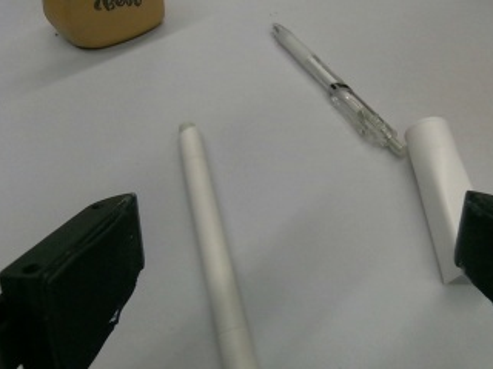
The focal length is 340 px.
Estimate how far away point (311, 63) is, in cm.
23.7
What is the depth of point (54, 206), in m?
0.174
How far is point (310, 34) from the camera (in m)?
0.270
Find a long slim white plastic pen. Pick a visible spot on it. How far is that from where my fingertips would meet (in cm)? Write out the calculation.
Where the fingertips would meet: at (292, 206), depth ≈ 11.4 cm
Long slim white plastic pen: at (211, 246), depth ≈ 15.9 cm
Forward = object depth - fingertip depth = 15.9 - 11.4 = 4.5 cm
Right of the fingertips ≈ -3.4 cm
Down from the fingertips ≈ 2.2 cm
Straight-line distance = √(forward² + right² + down²) = √(4.5² + (-3.4)² + 2.2²) = 6.1 cm
